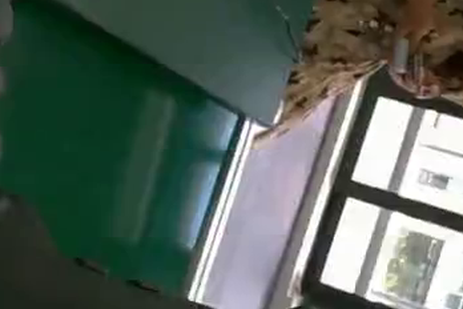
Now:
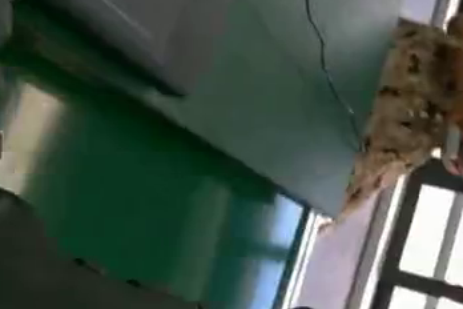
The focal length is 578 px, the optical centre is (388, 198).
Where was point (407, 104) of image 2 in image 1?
[357, 12]
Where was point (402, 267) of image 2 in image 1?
[355, 178]
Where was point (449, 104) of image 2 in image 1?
[399, 15]
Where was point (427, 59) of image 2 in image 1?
out of view
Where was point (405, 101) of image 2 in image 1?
[354, 9]
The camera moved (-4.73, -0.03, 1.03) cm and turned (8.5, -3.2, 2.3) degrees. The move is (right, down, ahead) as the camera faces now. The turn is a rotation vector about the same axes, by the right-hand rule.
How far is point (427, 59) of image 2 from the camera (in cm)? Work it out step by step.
Same point in image 1: out of view, so can't triangulate
Depth by eye ≈ 129.4 cm
